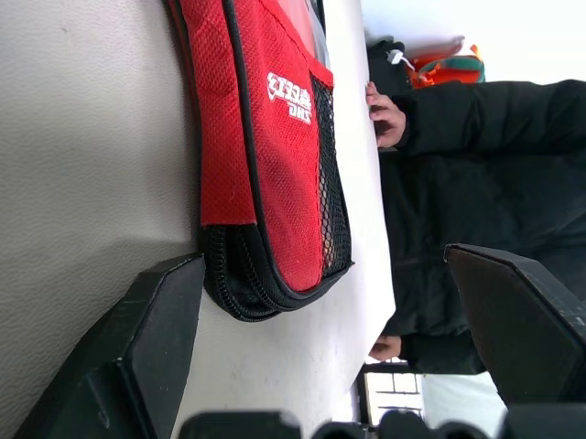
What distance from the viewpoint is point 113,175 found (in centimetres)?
8.7

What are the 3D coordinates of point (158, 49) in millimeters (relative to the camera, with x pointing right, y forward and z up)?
(-39, 102, 50)

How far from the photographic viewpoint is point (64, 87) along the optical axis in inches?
3.02

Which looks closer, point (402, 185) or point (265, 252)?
point (265, 252)

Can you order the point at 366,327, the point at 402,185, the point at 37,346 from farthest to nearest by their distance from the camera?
the point at 402,185
the point at 366,327
the point at 37,346

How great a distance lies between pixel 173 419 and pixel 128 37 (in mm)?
95

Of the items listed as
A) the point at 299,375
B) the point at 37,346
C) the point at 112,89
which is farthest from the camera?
the point at 299,375

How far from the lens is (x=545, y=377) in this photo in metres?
0.065

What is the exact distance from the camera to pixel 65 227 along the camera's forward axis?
0.244 feet

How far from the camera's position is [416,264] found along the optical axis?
2.364 ft

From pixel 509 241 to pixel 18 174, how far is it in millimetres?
763

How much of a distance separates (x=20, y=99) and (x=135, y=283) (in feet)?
0.139

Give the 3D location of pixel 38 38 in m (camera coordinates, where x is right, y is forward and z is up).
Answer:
(-0.052, 0.072, 0.038)

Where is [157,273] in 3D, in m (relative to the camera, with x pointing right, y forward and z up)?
(-0.030, 0.078, -0.011)

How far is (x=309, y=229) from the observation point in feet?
0.484

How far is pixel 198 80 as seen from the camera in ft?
0.346

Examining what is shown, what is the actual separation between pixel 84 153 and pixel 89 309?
0.114ft

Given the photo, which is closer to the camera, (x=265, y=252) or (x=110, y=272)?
(x=110, y=272)

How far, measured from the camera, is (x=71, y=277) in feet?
0.245

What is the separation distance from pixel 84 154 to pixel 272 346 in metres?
0.115

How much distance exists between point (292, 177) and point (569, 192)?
2.393 feet

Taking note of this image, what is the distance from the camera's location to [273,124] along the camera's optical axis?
0.118 metres
